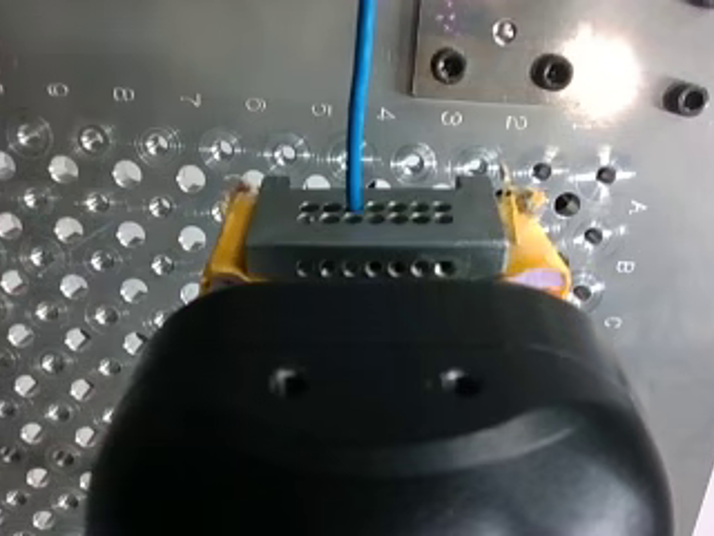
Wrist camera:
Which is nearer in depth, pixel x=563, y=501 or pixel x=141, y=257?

pixel x=563, y=501

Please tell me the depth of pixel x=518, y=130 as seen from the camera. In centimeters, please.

20.8 centimeters

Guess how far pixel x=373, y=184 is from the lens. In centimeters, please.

21.6 centimeters

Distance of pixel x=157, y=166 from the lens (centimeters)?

21.3 centimeters

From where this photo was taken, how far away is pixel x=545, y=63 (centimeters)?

19.4 centimeters

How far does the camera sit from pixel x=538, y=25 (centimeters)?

19.4 centimeters

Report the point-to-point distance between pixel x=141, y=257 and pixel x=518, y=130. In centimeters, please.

12.9 centimeters

